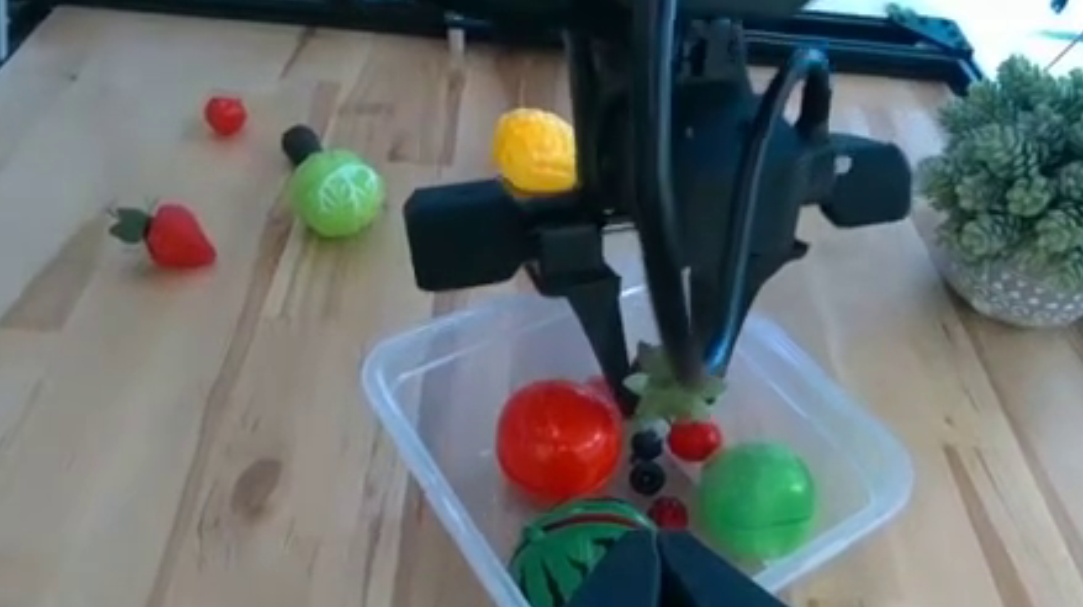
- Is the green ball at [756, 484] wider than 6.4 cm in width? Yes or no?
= no
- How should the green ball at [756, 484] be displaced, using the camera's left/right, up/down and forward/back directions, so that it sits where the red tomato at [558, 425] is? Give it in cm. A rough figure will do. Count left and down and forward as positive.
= [8, -2, 2]
